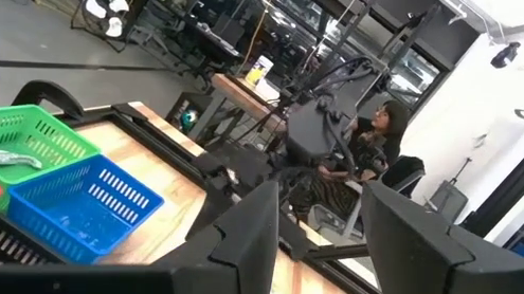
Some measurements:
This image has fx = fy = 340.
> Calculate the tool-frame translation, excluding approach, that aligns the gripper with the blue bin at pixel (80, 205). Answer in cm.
28.5 centimetres to the left, 17.8 centimetres down
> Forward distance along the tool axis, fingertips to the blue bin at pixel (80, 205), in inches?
11.4 inches
